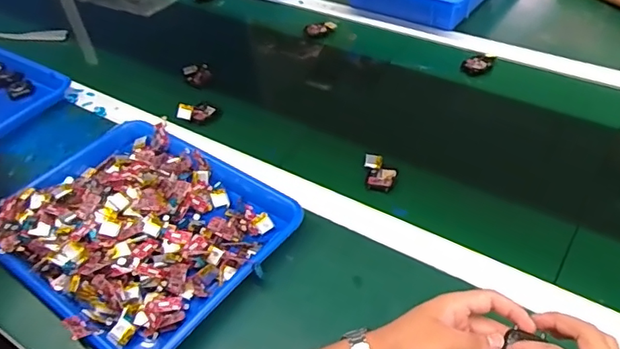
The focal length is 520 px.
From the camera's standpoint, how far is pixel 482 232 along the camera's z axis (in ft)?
1.913

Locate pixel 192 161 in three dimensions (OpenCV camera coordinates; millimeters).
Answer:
(-146, -16, 663)

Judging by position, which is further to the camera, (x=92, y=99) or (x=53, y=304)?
(x=92, y=99)

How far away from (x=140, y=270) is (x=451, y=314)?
0.327 metres

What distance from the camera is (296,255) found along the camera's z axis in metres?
0.568

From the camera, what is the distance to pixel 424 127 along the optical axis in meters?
1.311

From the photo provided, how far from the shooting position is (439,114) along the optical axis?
1288 millimetres

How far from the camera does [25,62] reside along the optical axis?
0.897 m

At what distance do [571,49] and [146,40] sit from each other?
3.920ft

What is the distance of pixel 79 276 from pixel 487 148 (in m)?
1.004

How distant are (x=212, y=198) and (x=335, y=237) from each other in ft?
0.548

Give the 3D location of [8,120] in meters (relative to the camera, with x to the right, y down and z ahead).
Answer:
(-0.433, -0.078, 0.785)

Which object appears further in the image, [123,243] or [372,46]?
[372,46]

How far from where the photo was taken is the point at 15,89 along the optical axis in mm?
856

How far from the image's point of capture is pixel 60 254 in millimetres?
574

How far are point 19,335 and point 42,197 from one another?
157 millimetres

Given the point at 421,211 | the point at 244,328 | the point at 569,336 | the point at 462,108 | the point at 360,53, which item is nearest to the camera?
the point at 569,336

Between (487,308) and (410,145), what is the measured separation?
0.932 m

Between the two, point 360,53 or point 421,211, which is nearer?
point 421,211

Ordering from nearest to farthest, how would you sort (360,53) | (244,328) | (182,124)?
(244,328)
(182,124)
(360,53)

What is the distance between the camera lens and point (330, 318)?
53.7 cm

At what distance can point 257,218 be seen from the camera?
59.6 cm

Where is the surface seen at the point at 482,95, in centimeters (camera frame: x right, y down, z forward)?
(41.9, -19.1, 122.7)
